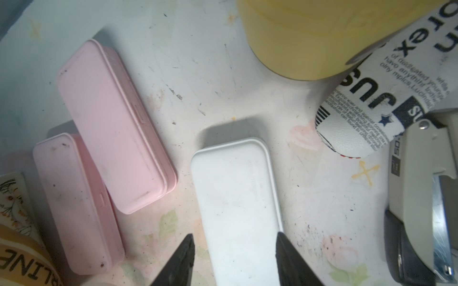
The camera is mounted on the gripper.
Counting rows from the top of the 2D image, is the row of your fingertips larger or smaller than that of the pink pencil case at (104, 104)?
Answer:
larger
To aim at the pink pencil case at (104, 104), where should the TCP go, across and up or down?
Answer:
left 0.160 m and up 0.043 m
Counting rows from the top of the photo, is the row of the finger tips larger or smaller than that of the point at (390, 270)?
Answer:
smaller
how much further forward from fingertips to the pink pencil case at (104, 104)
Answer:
0.138 m
